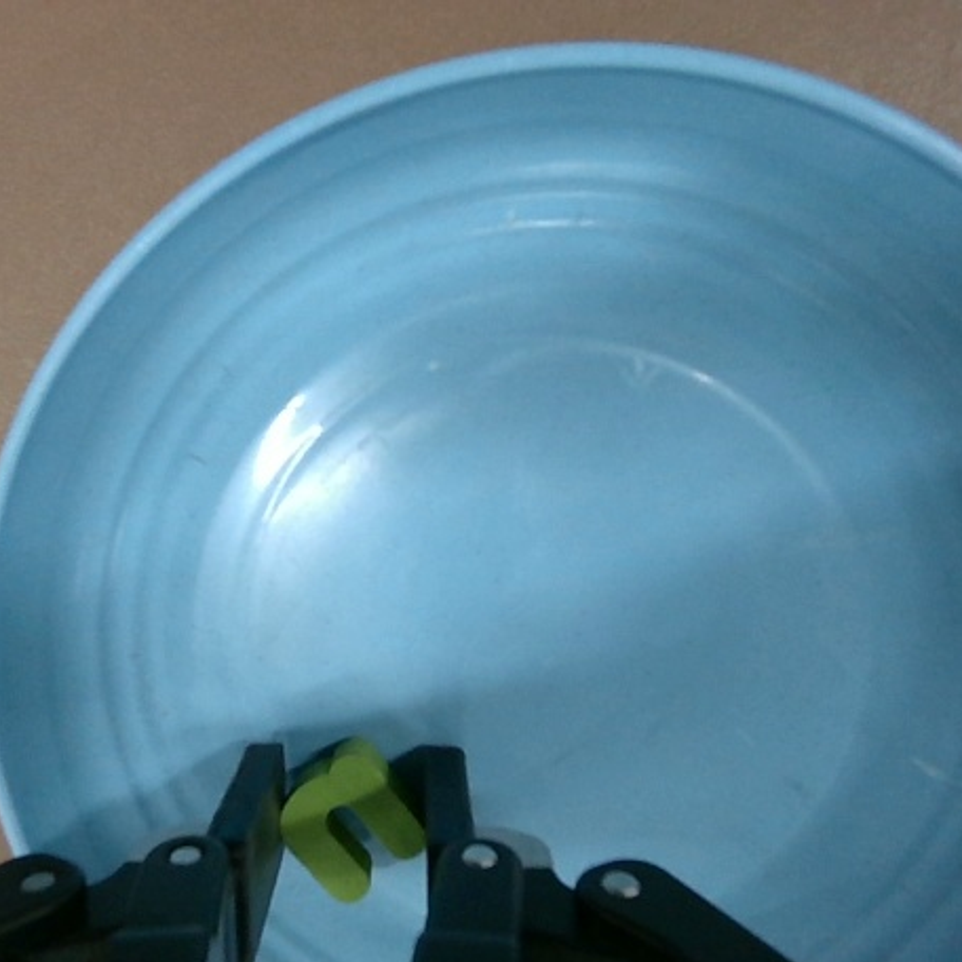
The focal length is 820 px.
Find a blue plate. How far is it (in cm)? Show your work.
Pixel: (581, 412)
Edges: (516, 828), (653, 47)
Apparent size = sqrt((653 - 516)^2 + (828 - 47)^2) = 793 px
Physical size: about 13.5 cm
Depth = focal length * physical size / apparent size = 820 * 13.5 / 793 = 14.0 cm
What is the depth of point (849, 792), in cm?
15.2
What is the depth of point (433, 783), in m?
0.14
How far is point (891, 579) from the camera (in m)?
0.14
